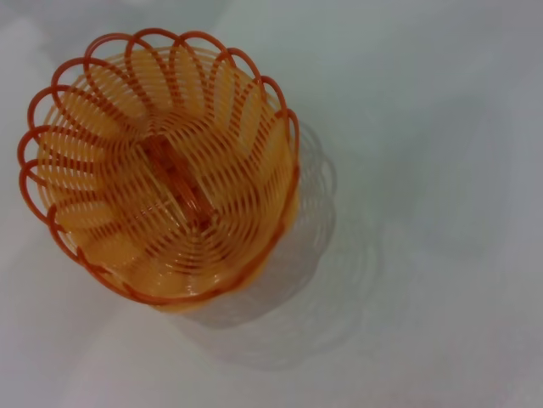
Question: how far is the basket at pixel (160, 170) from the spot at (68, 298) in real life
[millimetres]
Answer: That's roughly 83 millimetres.

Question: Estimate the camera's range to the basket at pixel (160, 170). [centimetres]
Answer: 29.1 centimetres from the camera.

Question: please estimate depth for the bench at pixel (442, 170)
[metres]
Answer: 0.275 metres, roughly.

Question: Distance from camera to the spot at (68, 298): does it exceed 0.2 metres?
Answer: Yes.

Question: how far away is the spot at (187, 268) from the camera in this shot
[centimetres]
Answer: 25.9 centimetres, roughly.

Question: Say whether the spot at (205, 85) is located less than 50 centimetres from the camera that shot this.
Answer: Yes.

